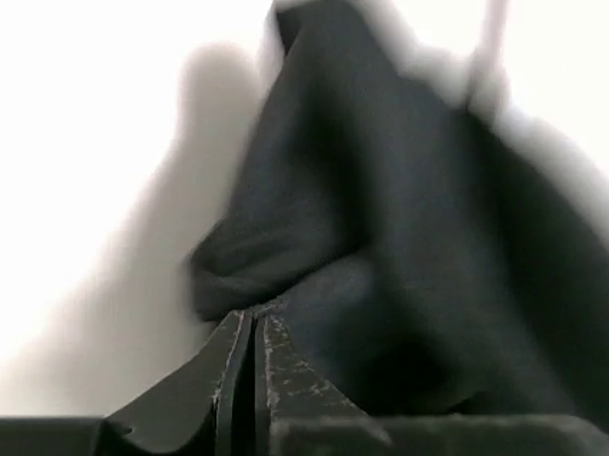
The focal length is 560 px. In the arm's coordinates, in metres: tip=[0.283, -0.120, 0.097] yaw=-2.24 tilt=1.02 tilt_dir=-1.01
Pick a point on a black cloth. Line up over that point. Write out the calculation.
Black cloth: at (489, 307)
Going straight down, the gripper lands at: (158, 310)
Error right in the image ≈ 0.104 m
Error up in the image ≈ 0.001 m
Image right, in the arm's axes = (cos(yaw), sin(yaw)) = (cos(-2.24), sin(-2.24)) = (-0.620, -0.784)
Image up, in the arm's axes = (-sin(yaw), cos(yaw)) = (0.784, -0.620)
Move = error right × image right + error up × image up = 0.104 × (-0.620, -0.784) + 0.001 × (0.784, -0.620) = (-0.064, -0.082) m
Goal = tip + move = (0.283, -0.120) + (-0.064, -0.082) = (0.219, -0.202) m
Distance to move = √((-0.064)² + (-0.082)²) = 0.104 m
Lined up before the move (within 0.02 m)? 0.104 ≥ 0.02, so no
